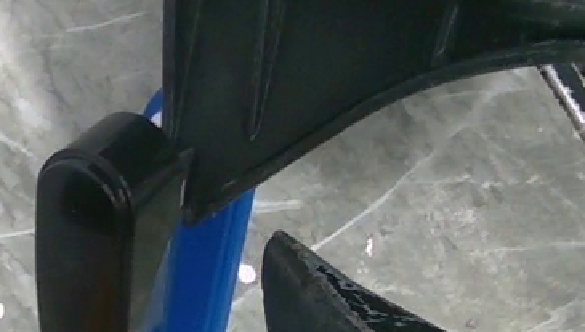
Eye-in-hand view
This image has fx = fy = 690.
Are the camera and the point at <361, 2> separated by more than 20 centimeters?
Nope
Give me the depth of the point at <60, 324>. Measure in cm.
16.3 centimeters
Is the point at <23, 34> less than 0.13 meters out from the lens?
Nope
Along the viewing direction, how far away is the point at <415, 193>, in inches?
10.7 inches
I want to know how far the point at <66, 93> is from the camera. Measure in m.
0.254 meters
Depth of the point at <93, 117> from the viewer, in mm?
255 millimeters
